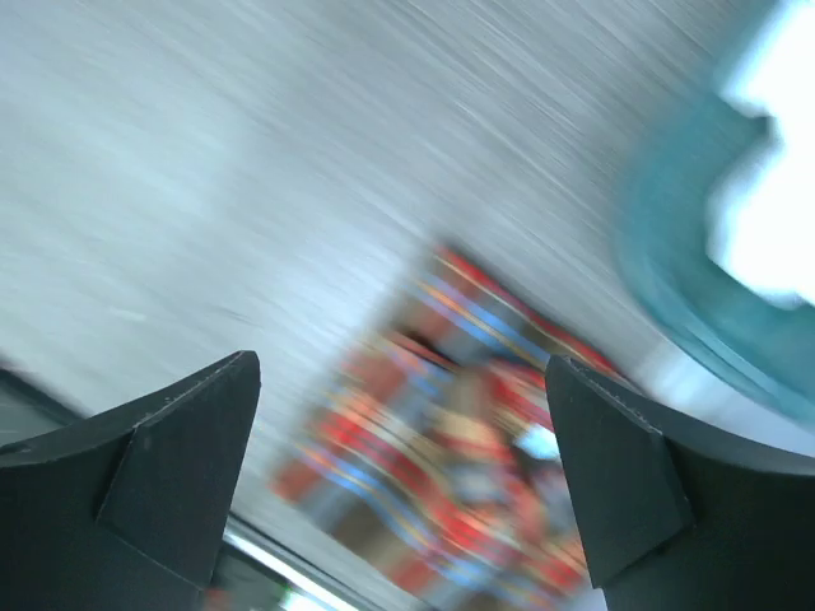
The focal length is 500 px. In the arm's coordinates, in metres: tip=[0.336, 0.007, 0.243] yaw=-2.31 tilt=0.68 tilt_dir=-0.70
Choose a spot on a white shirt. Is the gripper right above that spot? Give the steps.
White shirt: at (771, 153)
Going straight down, the gripper lands at: (416, 268)
Error right in the picture ≈ 0.238 m
Error up in the picture ≈ 0.083 m
Picture right, in the arm's axes = (cos(yaw), sin(yaw)) = (cos(-2.31), sin(-2.31)) = (-0.674, -0.739)
Picture up, in the arm's axes = (-sin(yaw), cos(yaw)) = (0.739, -0.674)
Move = error right × picture right + error up × picture up = 0.238 × (-0.674, -0.739) + 0.083 × (0.739, -0.674) = (-0.099, -0.232) m
New position = tip + move = (0.336, 0.007) + (-0.099, -0.232) = (0.237, -0.225) m
Length of the move = √((-0.099)² + (-0.232)²) = 0.252 m
Lined up (within 0.02 m)? 0.252 ≥ 0.02, so no
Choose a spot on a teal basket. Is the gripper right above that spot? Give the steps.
Teal basket: at (674, 261)
Going straight down, the gripper lands at: (416, 268)
Error right in the picture ≈ 0.187 m
Error up in the picture ≈ 0.008 m
Picture right, in the arm's axes = (cos(yaw), sin(yaw)) = (cos(-2.31), sin(-2.31)) = (-0.674, -0.739)
Picture up, in the arm's axes = (-sin(yaw), cos(yaw)) = (0.739, -0.674)
Move = error right × picture right + error up × picture up = 0.187 × (-0.674, -0.739) + 0.008 × (0.739, -0.674) = (-0.120, -0.144) m
New position = tip + move = (0.336, 0.007) + (-0.120, -0.144) = (0.216, -0.137) m
Length of the move = √((-0.120)² + (-0.144)²) = 0.187 m
Lined up (within 0.02 m)? 0.187 ≥ 0.02, so no
